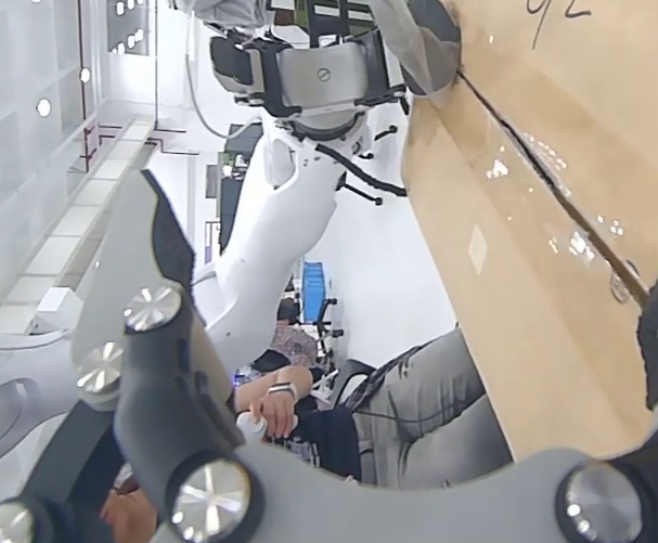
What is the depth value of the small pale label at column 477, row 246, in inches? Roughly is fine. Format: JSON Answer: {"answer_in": 10}
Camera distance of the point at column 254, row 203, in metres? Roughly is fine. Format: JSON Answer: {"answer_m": 0.54}
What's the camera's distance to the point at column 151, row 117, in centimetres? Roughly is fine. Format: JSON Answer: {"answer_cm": 669}
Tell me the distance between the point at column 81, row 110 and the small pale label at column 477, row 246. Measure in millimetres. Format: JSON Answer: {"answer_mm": 7602}
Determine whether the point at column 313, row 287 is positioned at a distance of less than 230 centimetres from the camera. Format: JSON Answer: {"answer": false}
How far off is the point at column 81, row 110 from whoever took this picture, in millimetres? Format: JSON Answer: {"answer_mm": 6856}
